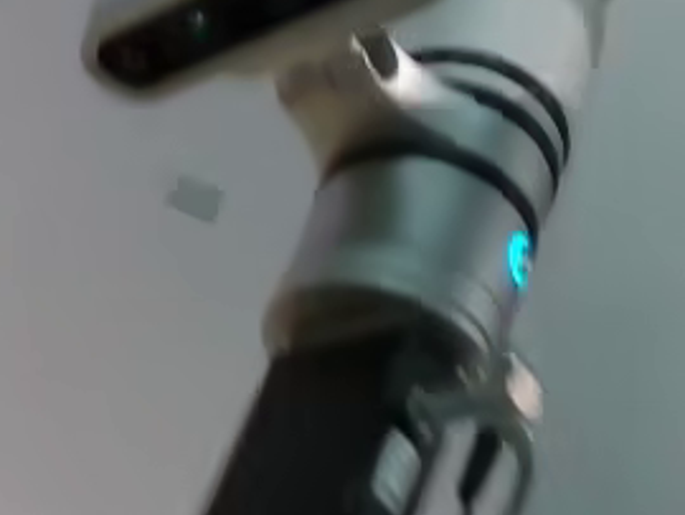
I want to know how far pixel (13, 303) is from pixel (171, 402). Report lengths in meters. 0.106m
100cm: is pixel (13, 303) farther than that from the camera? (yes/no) No
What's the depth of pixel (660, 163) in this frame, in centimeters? 253.5cm
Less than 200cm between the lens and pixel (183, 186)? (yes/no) Yes
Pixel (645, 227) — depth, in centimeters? 253.5cm
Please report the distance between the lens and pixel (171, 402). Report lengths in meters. 0.849m
